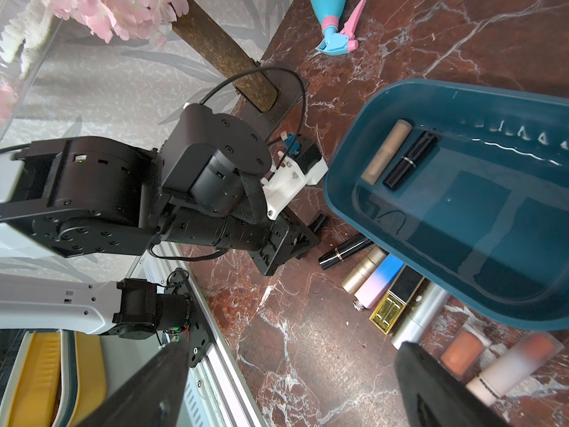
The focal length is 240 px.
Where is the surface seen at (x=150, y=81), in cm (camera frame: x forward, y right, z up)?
(56.1, -30.9, 28.3)

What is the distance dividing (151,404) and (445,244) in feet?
0.933

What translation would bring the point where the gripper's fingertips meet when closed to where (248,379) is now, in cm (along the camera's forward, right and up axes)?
(27.4, -5.7, -18.7)

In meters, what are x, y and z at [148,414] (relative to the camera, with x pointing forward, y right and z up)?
(0.070, -0.040, -0.054)

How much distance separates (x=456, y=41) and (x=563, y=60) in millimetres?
114

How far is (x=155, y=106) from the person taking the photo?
588 millimetres

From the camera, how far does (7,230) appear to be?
158 millimetres

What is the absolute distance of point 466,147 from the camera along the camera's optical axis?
269 mm

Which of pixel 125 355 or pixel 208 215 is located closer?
pixel 208 215

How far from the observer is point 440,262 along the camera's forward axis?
0.254 metres

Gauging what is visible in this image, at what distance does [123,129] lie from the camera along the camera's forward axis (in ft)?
1.884

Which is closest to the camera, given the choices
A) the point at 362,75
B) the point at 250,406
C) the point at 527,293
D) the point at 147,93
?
the point at 527,293

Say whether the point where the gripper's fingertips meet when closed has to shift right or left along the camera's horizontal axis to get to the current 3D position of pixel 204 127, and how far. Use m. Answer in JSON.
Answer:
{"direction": "left", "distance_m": 0.059}

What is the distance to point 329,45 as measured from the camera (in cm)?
43.9

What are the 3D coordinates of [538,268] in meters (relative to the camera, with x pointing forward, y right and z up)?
(0.209, 0.228, -0.046)

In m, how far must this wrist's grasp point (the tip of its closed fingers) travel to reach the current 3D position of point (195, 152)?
0.132

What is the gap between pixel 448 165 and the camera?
276mm

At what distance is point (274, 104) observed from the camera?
512mm

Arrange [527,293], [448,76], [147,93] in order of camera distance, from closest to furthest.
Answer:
[527,293] → [448,76] → [147,93]

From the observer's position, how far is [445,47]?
320 millimetres

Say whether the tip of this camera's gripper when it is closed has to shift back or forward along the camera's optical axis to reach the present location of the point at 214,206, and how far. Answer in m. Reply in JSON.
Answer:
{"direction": "forward", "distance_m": 0.106}

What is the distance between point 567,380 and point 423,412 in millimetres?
218

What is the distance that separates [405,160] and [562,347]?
0.204 meters

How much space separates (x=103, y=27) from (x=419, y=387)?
42.9 centimetres

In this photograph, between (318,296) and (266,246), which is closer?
(266,246)

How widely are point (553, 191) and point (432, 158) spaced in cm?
10.9
